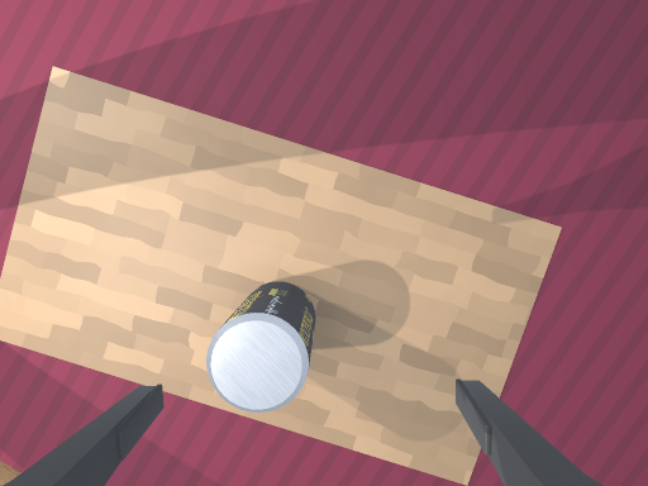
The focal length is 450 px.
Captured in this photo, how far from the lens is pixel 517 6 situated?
380mm

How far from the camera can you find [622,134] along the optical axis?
387 millimetres

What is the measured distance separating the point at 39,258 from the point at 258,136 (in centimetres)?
22.7

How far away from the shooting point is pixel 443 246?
398 millimetres

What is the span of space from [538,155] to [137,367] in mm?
406

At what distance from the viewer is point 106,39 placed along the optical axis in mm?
389

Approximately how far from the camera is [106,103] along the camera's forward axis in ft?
1.287

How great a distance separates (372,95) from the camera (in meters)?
0.389

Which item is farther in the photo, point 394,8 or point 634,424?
point 634,424

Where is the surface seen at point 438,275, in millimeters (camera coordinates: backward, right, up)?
(-400, 102, -29)

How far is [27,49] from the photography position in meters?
0.391

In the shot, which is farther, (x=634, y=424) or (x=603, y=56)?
(x=634, y=424)

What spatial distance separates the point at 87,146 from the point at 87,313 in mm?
150

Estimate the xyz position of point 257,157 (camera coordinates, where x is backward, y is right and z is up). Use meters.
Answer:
(-0.394, -0.058, 0.075)

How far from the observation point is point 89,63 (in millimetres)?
391

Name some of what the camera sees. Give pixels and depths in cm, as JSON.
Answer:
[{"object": "can", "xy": [263, 348], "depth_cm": 28.4}]

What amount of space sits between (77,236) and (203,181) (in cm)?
12.4
